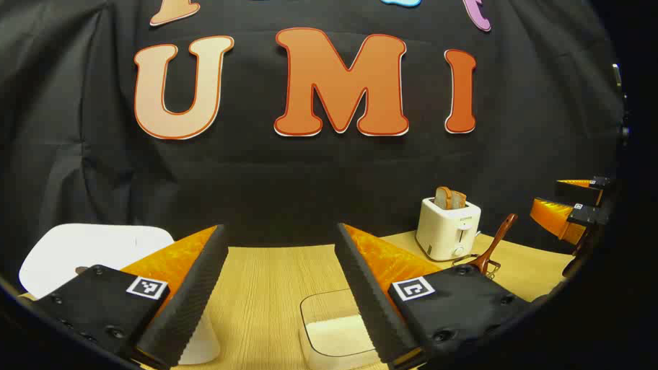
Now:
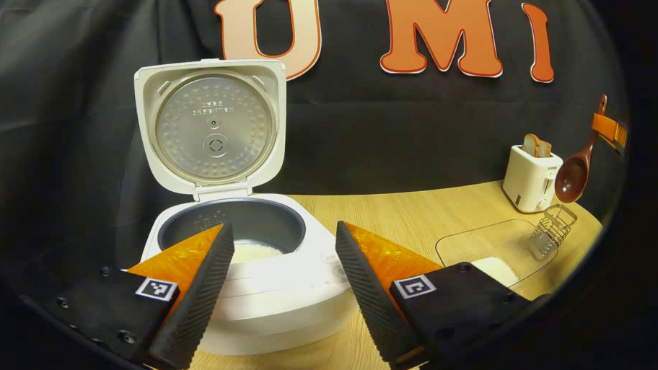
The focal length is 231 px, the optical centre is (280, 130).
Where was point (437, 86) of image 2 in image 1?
[335, 146]
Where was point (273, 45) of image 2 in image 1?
[177, 102]
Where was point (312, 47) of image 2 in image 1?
[210, 107]
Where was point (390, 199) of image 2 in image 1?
[290, 254]
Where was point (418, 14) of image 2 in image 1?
[319, 75]
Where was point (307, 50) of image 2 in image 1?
[205, 110]
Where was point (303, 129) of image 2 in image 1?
[197, 185]
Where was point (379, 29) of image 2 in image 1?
[278, 90]
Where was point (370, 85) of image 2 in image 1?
[265, 147]
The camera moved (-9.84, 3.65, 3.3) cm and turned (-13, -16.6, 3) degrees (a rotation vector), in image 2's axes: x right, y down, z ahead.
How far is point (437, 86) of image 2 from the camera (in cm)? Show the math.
Same point in image 1: (335, 146)
Lens distortion: too large to triangulate
Estimated depth ≈ 46.3 cm
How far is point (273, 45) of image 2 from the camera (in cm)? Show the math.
Same point in image 1: (177, 102)
Lens distortion: too large to triangulate
Estimated depth ≈ 56.5 cm
